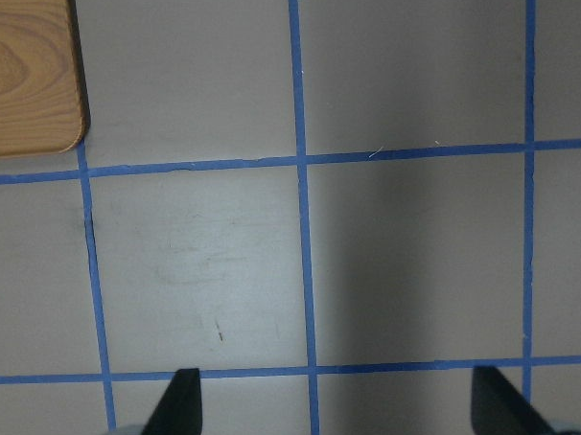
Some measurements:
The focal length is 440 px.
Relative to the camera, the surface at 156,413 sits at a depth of 11.8 cm.
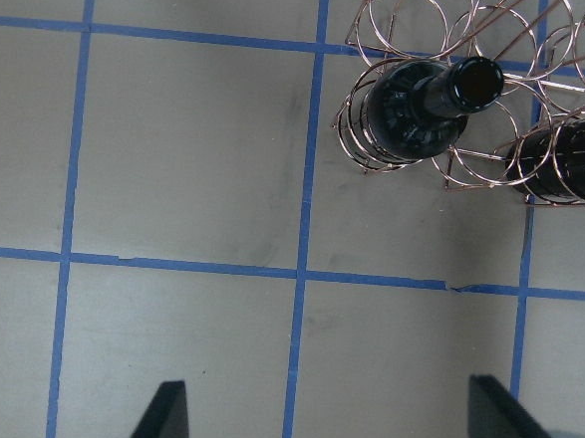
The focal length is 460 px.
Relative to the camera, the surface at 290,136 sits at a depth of 47.8 cm.
